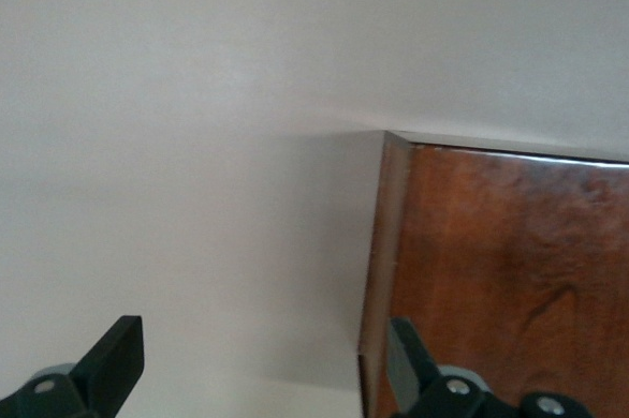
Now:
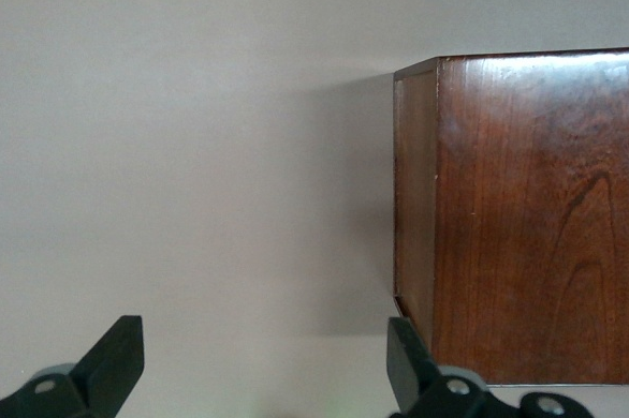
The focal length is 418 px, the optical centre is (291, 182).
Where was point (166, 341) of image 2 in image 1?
hidden
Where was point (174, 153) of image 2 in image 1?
[157, 178]
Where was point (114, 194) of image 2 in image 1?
[95, 209]
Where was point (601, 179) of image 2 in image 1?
[568, 292]
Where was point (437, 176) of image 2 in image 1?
[396, 262]
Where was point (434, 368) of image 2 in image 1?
on the gripper
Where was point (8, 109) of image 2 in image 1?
[4, 113]
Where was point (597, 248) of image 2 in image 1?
[555, 360]
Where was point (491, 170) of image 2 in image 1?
[452, 265]
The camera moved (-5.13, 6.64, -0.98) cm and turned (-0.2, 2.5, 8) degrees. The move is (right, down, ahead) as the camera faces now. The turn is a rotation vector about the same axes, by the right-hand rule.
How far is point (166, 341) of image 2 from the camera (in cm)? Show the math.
In image 1: hidden, so can't triangulate
Estimated depth ~ 68.8 cm
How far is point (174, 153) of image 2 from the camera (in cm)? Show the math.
In image 1: (157, 178)
Lens distortion: small
Without the rotation = (157, 178) rotated by (0.2, -2.5, -8) degrees = (137, 197)
Disparity in y = 197 - 153 = 44 px
Pixels from centre = 197 - 182 = 15 px
Depth = (focal length * move down - pixels from centre * move ahead) / disparity = (418 * 6.64 - 15 * (-0.98)) / 44 = (2775.52 - (-14.7)) / 44 = 2790.22 / 44 = 63.4 cm
